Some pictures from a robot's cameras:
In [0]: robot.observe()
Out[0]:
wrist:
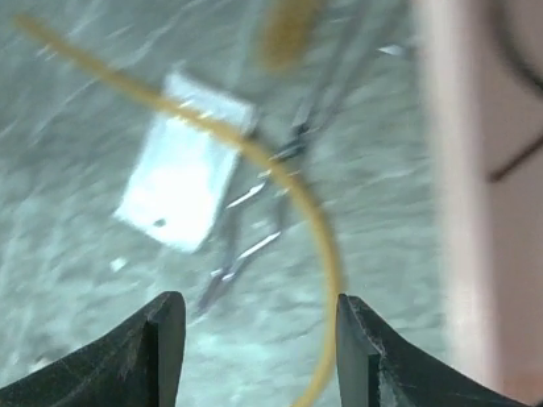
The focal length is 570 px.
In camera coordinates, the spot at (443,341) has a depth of 32.6 cm.
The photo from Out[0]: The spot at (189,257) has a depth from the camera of 35.8 cm.
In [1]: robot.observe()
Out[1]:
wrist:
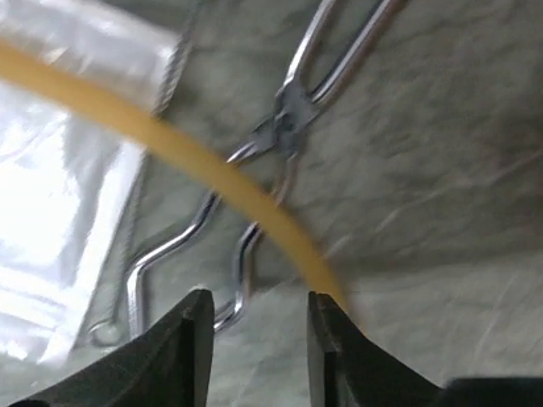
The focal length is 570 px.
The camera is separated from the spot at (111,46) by 13.9 cm.
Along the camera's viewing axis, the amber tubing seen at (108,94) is 14.0 cm out.
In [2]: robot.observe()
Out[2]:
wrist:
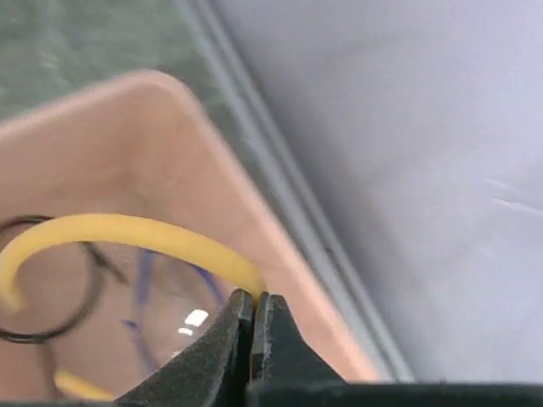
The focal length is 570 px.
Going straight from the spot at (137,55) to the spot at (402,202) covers 30.2 cm.
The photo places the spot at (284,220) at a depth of 57.1 cm.
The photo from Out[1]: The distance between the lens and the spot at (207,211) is 15.7 cm.
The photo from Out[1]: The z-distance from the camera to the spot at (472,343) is 18.2 cm.
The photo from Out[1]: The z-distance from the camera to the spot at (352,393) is 7.9 cm.
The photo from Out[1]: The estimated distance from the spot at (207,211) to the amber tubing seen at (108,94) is 4.0 cm.
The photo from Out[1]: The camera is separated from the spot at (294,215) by 16.0 cm.
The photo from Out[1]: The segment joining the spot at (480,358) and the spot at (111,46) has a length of 14.6 cm.
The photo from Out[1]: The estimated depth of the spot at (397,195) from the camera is 16.2 cm.
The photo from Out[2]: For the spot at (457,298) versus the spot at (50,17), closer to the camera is the spot at (457,298).
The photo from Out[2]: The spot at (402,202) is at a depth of 49.5 cm.
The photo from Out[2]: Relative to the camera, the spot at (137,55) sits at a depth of 58.5 cm.
